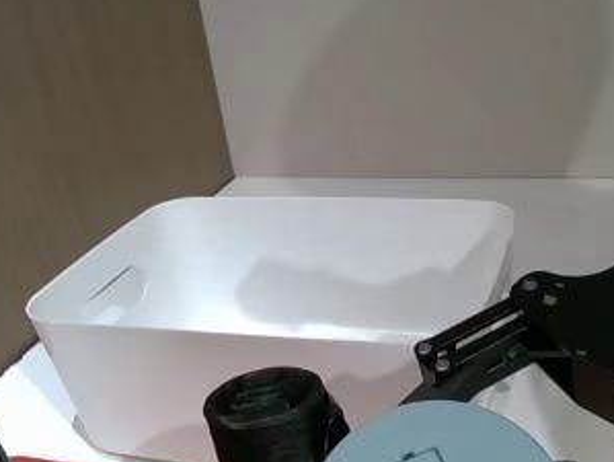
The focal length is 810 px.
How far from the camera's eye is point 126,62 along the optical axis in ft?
2.766

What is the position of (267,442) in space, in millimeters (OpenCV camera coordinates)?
(-14, 81, 311)

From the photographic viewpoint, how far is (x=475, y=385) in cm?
25.7

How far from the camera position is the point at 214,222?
67.5 centimetres

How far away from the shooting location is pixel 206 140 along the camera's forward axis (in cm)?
98.6

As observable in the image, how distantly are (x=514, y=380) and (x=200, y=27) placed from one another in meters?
0.589

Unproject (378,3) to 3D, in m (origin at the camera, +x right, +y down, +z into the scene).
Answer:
(0.080, -0.249, 0.886)

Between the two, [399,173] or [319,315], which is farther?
[399,173]

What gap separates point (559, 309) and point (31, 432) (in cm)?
47.2

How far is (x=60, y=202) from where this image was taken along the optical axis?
29.90 inches

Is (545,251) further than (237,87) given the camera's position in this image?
No

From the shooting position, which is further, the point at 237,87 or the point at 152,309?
the point at 237,87

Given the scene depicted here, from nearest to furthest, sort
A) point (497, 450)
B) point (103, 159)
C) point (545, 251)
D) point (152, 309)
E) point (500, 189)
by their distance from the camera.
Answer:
point (497, 450) < point (152, 309) < point (545, 251) < point (103, 159) < point (500, 189)

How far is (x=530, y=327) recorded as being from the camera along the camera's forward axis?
25.4 centimetres

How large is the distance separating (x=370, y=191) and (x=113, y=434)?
479 mm

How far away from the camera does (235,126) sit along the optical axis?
1.010 metres

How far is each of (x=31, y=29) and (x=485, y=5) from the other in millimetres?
446

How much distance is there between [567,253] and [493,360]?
0.522 meters

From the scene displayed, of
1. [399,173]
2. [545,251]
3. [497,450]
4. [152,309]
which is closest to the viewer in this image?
[497,450]

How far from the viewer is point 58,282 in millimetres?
562

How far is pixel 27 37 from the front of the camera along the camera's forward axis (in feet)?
2.358

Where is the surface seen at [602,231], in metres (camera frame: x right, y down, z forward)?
(0.292, 0.000, 0.773)

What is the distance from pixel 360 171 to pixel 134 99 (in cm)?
27.7
